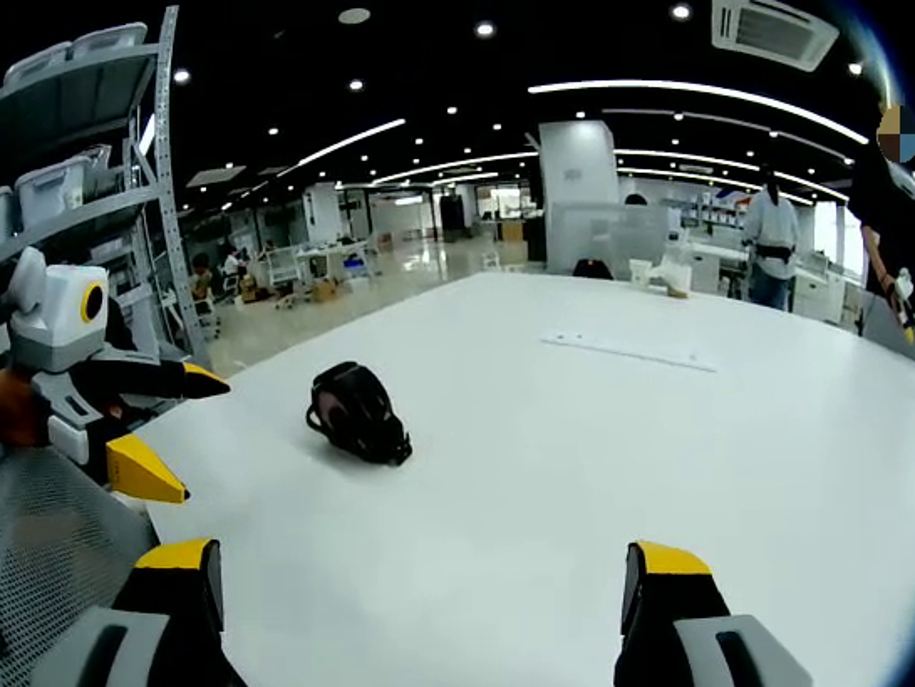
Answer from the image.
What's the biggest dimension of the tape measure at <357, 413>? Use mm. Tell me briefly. The estimated length of the tape measure at <357, 413> is 115 mm.
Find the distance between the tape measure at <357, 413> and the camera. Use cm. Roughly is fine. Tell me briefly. Looking through the camera, the tape measure at <357, 413> is about 31 cm away.
